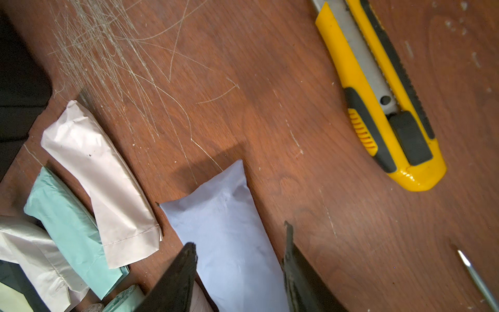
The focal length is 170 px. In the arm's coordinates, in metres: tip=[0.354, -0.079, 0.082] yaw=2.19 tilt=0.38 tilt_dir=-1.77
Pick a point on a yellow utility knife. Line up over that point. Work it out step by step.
Yellow utility knife: pixel (390, 122)
Going straight down, the gripper lands at: (265, 195)
Error right in the image ≈ 0.082 m
Error up in the image ≈ 0.065 m
Image right, in the arm's axes = (cos(yaw), sin(yaw)) = (cos(2.19), sin(2.19)) = (-0.580, 0.814)
Image up, in the arm's axes = (-sin(yaw), cos(yaw)) = (-0.814, -0.580)
Move = error right × image right + error up × image up = 0.082 × (-0.580, 0.814) + 0.065 × (-0.814, -0.580) = (-0.100, 0.029) m
Target = tip + move = (0.354, -0.079) + (-0.100, 0.029) = (0.254, -0.050) m
Length of the move = √((-0.100)² + 0.029²) = 0.104 m
Lined up before moving (within 0.02 m)? 0.104 ≥ 0.02, so no
